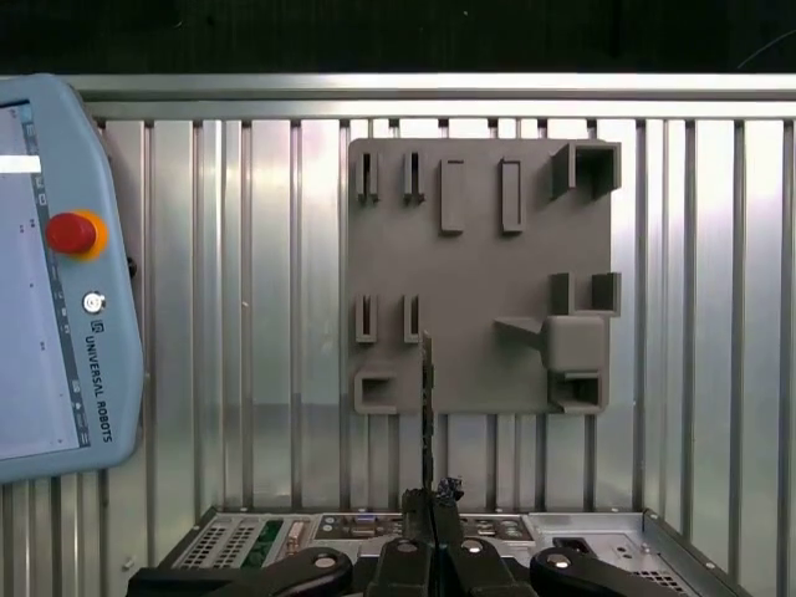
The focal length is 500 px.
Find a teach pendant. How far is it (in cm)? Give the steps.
Pixel: (62, 274)
Edges: (72, 88), (72, 472)
Span in the image = 472 - 88 = 384 px
Physical span ~ 28.4 cm
Depth = focal length * physical span / span in the image = 500 * 28.4 / 384 = 37.0 cm
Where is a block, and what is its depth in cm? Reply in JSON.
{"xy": [479, 210], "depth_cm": 38.5}
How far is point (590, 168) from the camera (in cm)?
38.5
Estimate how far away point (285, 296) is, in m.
0.40
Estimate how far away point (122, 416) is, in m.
0.36
